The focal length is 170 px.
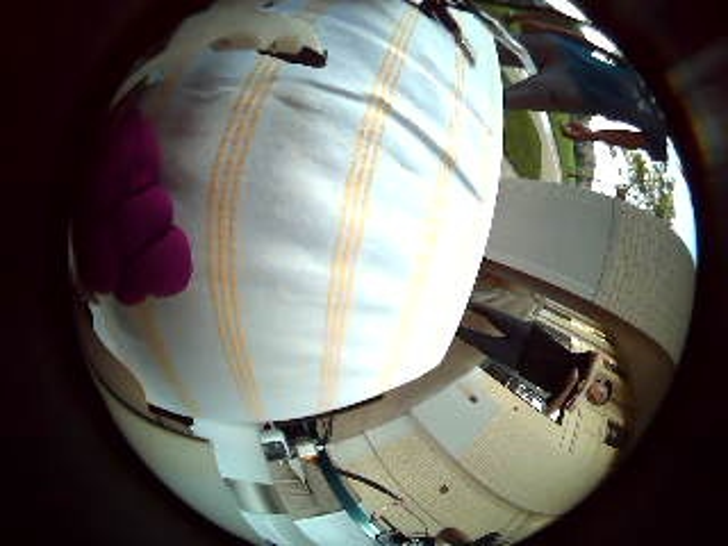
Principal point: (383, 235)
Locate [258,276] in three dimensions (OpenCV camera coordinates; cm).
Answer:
(-5.8, 1.2, 7.1)

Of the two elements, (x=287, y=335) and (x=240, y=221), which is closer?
(x=240, y=221)

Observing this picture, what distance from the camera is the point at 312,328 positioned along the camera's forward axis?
94mm

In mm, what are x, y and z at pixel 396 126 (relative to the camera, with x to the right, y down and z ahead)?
(10, -73, 87)

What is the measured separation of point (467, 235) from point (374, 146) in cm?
11.9

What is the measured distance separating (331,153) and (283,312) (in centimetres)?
8.5

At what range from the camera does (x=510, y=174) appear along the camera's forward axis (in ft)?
5.246

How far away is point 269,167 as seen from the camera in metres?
0.062

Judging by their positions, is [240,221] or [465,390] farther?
[465,390]

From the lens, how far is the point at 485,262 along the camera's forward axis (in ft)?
5.331

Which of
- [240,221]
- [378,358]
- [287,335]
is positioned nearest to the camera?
[240,221]

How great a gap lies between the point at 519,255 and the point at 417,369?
148.3 cm

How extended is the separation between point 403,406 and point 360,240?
10.028 feet

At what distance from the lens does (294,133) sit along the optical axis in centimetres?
6.3

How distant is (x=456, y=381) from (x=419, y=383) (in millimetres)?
1771

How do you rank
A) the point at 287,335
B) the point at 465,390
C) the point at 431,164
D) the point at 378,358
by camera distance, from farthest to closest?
the point at 465,390
the point at 378,358
the point at 431,164
the point at 287,335

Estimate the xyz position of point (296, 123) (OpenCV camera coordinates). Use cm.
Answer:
(-3.8, -5.7, 6.2)

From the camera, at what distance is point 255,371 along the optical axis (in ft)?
0.258

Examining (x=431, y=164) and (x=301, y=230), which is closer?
(x=301, y=230)

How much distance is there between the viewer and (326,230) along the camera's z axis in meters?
0.084

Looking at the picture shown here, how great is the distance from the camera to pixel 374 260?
0.342 feet

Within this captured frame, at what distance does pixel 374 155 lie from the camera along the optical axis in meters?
0.086

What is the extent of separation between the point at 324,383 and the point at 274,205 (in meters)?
0.132
